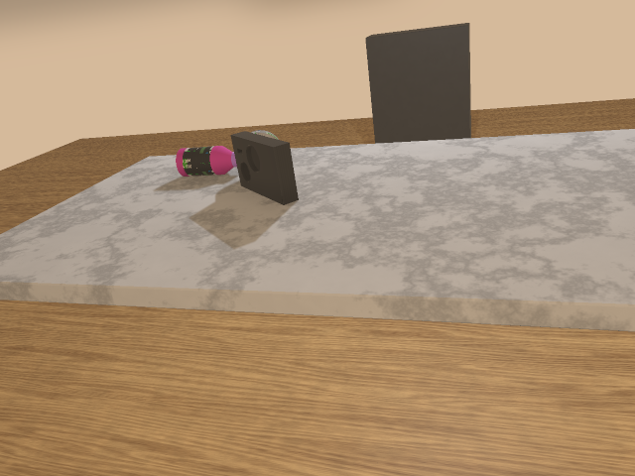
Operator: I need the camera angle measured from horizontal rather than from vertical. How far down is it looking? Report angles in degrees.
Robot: 24
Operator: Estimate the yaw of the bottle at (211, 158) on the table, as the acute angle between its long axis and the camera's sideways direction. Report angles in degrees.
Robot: 16
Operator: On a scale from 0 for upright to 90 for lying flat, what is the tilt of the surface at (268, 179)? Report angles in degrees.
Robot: 0
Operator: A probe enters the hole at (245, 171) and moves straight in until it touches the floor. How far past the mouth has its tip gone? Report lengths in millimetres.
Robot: 14
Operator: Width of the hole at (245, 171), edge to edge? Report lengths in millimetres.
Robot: 37
